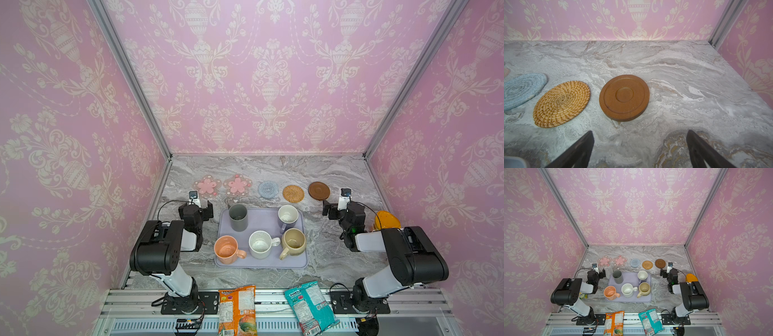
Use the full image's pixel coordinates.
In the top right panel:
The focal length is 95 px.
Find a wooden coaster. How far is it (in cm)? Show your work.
Position in the image: (624, 97)
Endpoints: (599, 98), (649, 98)
Size in the image = 649 − 599 = 50 px
Physical size ≈ 10.7 cm
Distance from the camera = focal length × physical size ÷ size in the image = 95 × 10.7 ÷ 50 = 20.3 cm
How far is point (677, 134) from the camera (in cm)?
16.4
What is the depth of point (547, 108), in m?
0.19
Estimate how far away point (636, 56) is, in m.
0.32
